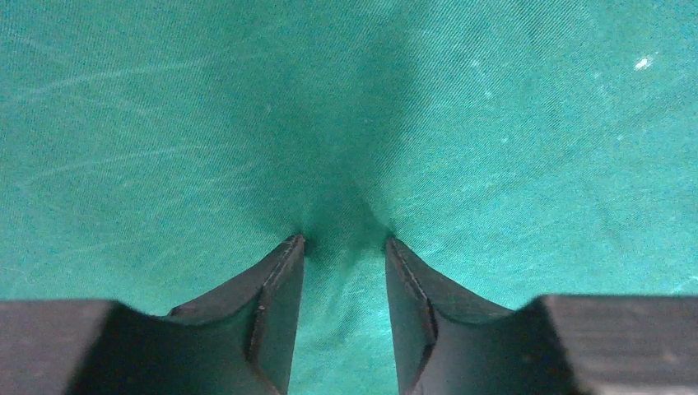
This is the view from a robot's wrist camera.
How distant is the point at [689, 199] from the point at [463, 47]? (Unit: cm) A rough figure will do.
Best guess: 11 centimetres.
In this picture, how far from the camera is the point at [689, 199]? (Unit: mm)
135 millimetres.
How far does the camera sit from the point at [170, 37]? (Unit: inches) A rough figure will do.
Depth: 4 inches.
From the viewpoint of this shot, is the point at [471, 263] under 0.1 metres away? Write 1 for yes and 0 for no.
0
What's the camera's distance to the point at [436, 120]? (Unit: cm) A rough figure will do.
Its depth is about 12 centimetres.
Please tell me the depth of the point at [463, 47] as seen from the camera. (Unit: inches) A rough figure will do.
It's about 4 inches away.
